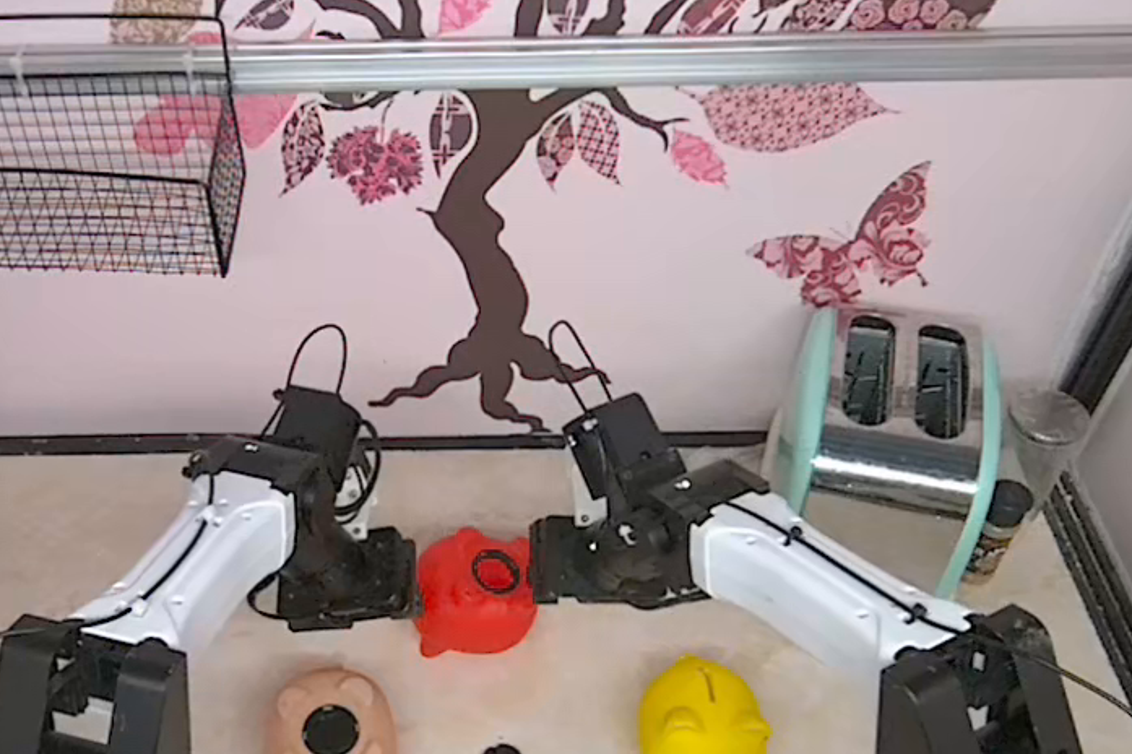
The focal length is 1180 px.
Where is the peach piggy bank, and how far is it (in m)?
(333, 738), 0.908 m
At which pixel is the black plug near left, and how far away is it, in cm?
(332, 728), 91.3 cm
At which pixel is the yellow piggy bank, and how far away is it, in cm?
(705, 743), 91.4 cm
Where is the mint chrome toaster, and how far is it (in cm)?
(911, 402), 100.3 cm
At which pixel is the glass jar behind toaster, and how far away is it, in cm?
(1046, 431), 104.3 cm
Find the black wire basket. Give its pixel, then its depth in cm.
(93, 177), 81.5 cm
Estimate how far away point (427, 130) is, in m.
1.02
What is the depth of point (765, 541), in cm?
69.9
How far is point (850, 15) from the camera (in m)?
0.95
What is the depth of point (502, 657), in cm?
106.0
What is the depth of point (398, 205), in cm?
107.8
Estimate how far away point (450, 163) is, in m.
1.05
